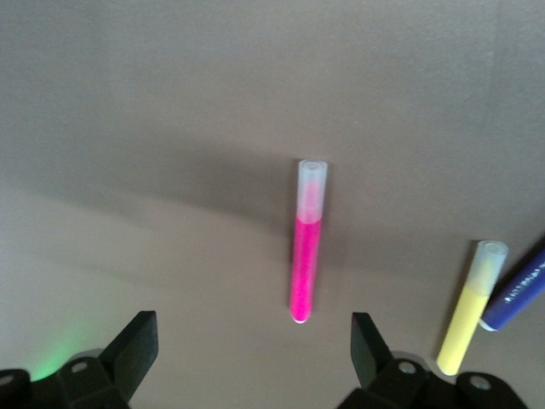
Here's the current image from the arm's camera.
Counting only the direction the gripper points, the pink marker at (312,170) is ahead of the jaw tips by 2.5 centimeters.
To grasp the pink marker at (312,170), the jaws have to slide right.
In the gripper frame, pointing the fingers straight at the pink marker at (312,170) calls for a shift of 3.1 centimeters to the right and 8.1 centimeters up.
